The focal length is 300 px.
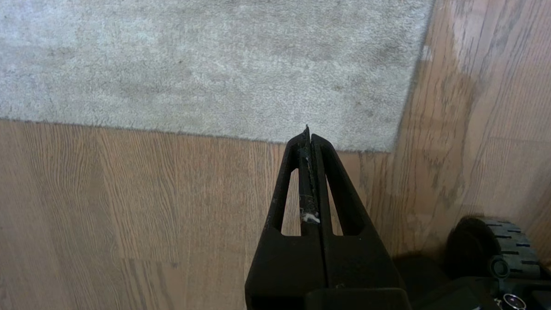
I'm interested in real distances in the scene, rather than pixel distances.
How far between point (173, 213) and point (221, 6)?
1.201ft

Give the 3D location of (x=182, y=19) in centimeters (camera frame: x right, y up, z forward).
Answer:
(-12.8, 18.7, 41.8)

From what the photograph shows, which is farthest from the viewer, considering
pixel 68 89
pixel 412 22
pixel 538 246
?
pixel 538 246

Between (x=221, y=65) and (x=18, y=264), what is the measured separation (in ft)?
2.088

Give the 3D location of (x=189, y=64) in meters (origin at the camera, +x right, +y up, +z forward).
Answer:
(-0.125, 0.133, 0.442)

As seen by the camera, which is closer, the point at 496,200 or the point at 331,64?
the point at 331,64

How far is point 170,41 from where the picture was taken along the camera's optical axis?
430mm

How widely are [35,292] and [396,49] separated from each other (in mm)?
885

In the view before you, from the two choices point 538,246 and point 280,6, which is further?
point 538,246

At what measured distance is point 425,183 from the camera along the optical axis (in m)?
0.508

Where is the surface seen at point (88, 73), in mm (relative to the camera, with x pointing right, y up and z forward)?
(-283, 123, 458)

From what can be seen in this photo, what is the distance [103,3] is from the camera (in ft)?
1.365

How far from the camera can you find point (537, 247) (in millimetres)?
544

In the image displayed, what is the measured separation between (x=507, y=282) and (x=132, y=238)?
620 mm

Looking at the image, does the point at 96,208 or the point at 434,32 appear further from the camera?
the point at 96,208

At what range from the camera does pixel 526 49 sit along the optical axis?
0.415m

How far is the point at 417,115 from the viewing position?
463 mm

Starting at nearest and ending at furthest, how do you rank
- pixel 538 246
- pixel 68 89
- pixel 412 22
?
pixel 412 22 → pixel 68 89 → pixel 538 246

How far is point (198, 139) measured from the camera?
496 millimetres

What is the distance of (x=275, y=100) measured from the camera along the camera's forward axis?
0.453m

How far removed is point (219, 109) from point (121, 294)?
494 millimetres

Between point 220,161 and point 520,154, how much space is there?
1.627ft

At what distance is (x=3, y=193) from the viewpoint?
580 millimetres
